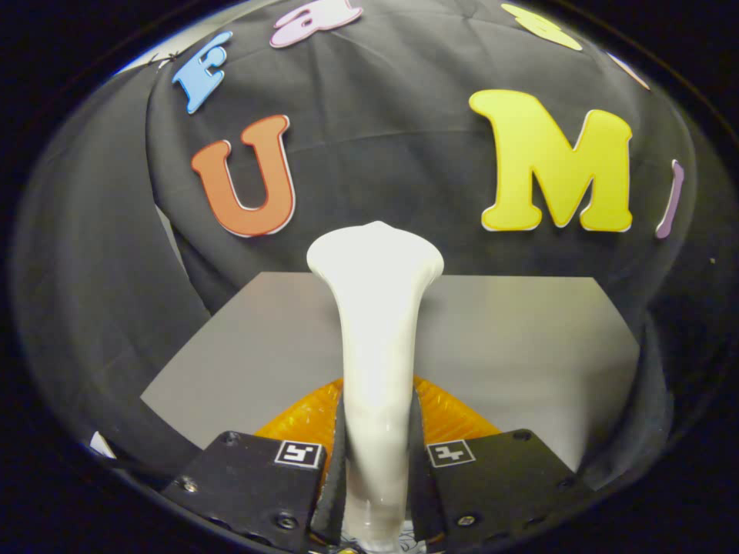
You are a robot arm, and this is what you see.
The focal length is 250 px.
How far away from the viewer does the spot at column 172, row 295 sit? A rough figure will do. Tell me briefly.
Along the camera's viewing axis, the spot at column 172, row 295 is 21in out.
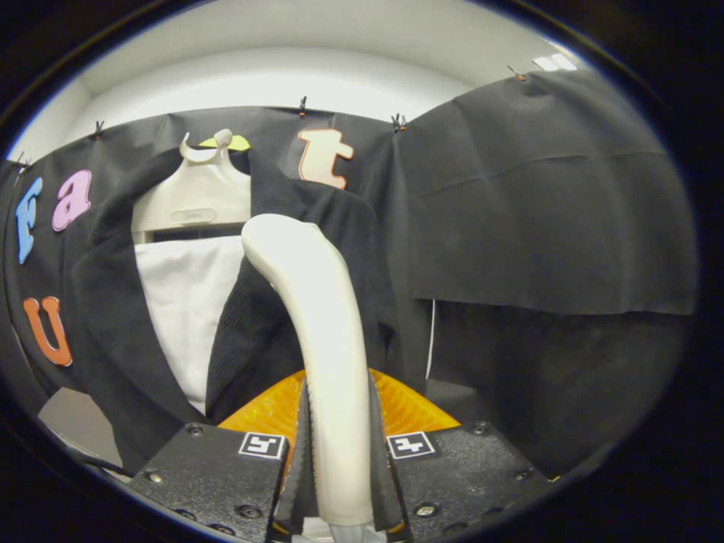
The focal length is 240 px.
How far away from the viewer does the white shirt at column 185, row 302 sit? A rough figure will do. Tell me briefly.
Along the camera's viewing axis, the white shirt at column 185, row 302 is 7in out.
